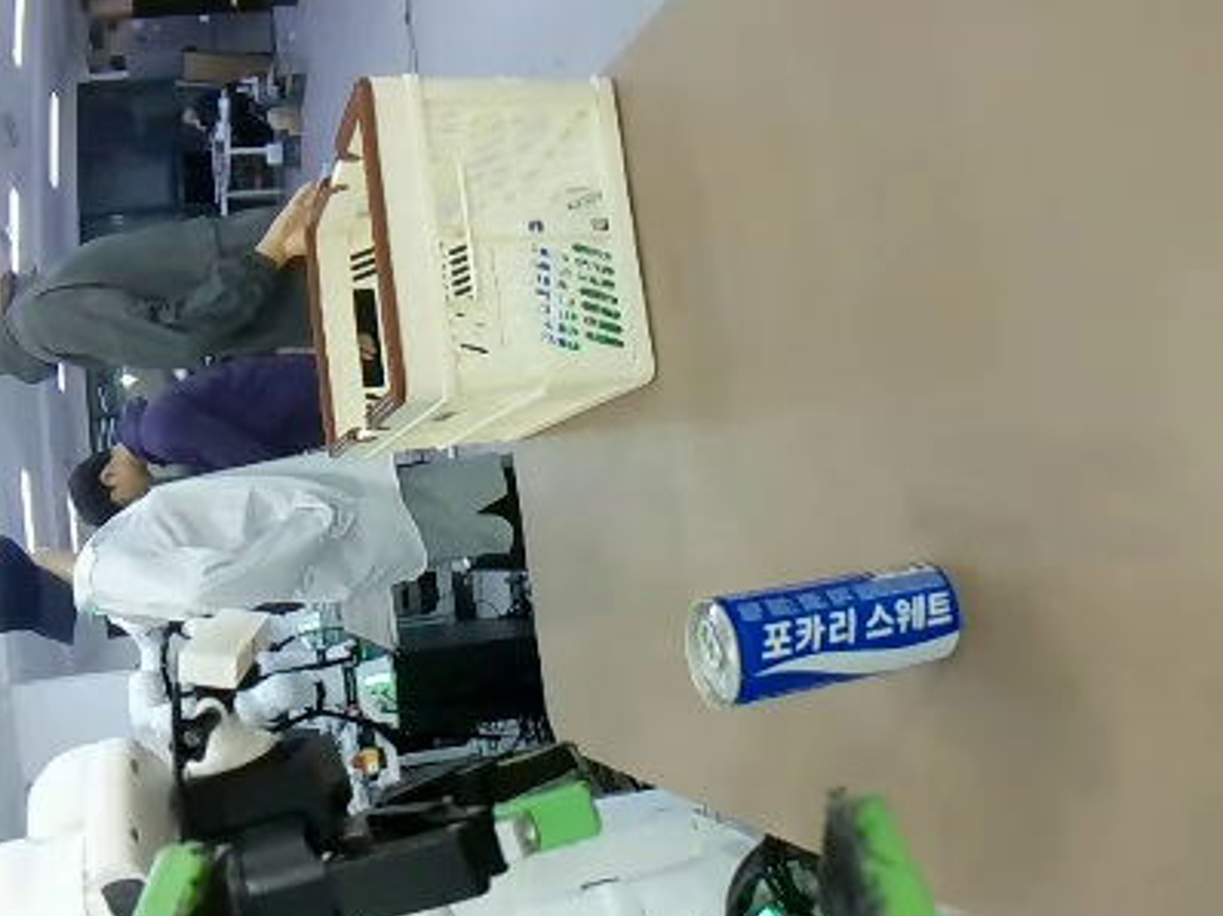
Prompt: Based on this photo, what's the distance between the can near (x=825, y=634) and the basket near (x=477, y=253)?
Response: 42.1 centimeters

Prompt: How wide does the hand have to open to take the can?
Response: 4.8 centimeters

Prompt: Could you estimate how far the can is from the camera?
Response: 50.2 centimeters

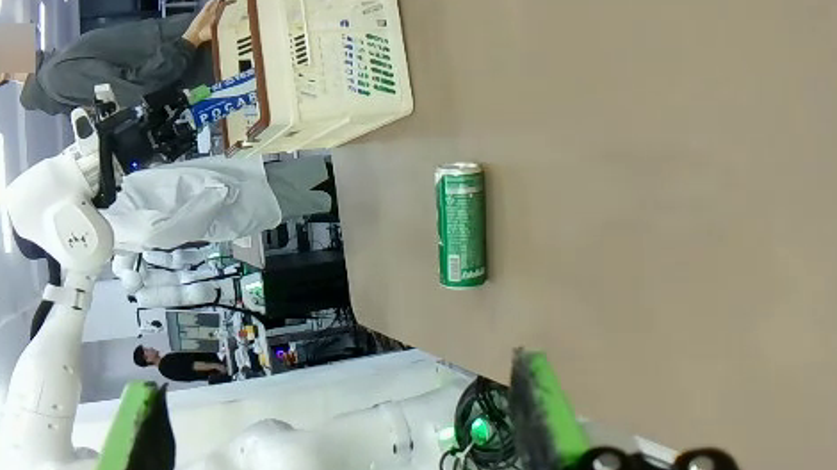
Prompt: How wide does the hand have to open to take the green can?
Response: 5.1 centimeters

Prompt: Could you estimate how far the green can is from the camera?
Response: 67.1 centimeters

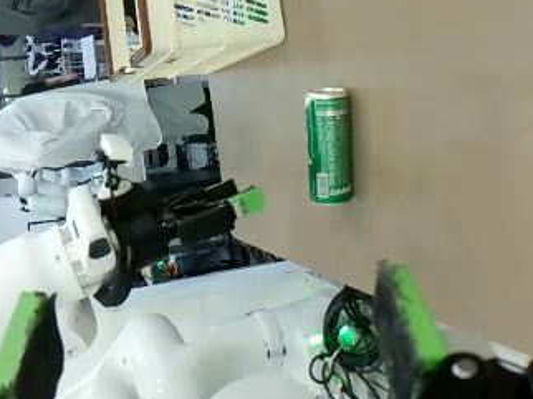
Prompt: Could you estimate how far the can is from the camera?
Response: 67.0 centimeters

